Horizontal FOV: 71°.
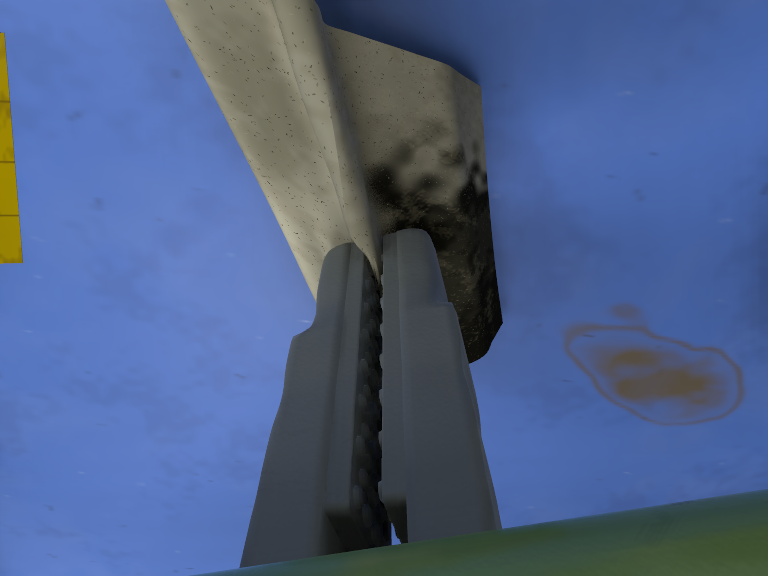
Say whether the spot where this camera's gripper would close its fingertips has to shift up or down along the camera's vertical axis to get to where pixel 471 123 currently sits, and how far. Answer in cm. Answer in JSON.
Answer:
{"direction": "up", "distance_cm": 2.8}

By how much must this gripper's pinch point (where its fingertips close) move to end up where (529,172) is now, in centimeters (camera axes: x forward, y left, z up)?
(0.6, -4.0, 1.9)

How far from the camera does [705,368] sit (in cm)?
19.2

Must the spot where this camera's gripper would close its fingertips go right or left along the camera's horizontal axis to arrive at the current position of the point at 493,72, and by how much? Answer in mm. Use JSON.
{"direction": "right", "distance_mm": 27}

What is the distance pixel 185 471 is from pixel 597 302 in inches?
6.90

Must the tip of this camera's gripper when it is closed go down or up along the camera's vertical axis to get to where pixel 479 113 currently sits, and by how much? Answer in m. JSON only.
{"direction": "up", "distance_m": 0.032}

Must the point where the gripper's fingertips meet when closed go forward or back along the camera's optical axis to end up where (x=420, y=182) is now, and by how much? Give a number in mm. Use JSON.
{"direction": "back", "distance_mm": 19}

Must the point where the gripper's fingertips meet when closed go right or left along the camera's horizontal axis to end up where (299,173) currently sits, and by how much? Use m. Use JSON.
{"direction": "left", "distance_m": 0.019}

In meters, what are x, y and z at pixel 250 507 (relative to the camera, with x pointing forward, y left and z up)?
(0.237, 0.059, -0.097)

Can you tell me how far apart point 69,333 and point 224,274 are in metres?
0.062

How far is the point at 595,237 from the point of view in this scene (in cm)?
16.3

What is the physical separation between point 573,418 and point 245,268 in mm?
134

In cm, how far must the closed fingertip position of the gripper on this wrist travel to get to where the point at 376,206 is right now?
2.2

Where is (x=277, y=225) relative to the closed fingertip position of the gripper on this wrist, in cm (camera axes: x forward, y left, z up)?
(1.6, 3.3, 0.6)

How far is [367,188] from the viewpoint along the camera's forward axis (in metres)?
0.120

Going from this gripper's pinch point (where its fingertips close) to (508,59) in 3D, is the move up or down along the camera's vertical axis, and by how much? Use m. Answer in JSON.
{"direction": "up", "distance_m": 0.044}

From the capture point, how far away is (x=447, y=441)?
0.070m

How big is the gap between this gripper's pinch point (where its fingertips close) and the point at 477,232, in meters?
0.025

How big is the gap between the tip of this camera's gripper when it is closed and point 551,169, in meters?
0.051

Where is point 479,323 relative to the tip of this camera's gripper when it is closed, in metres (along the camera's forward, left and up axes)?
(0.009, -0.027, -0.023)
